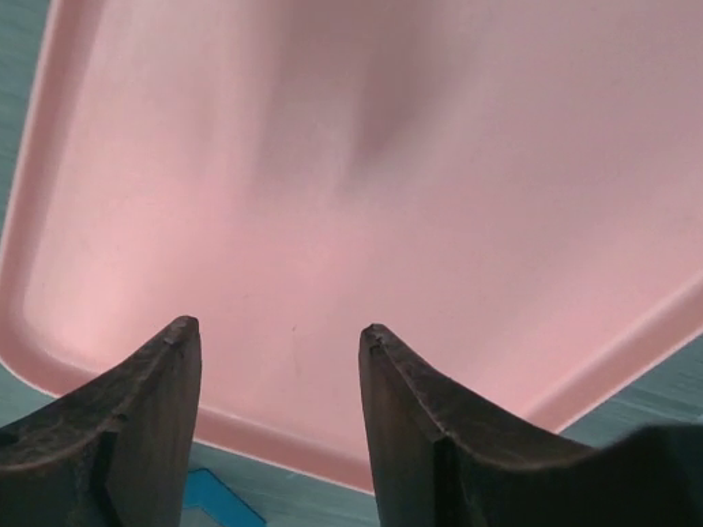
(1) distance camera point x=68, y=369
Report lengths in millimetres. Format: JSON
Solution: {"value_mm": 232}
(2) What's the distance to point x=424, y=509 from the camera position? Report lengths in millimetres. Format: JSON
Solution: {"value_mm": 77}
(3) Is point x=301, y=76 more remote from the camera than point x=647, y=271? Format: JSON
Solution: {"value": false}
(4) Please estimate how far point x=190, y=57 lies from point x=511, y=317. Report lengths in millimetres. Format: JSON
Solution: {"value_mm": 144}
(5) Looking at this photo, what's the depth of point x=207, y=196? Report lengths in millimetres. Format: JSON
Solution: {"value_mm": 182}
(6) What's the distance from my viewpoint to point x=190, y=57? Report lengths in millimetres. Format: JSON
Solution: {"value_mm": 153}
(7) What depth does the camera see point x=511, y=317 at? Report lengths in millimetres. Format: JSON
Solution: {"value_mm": 223}
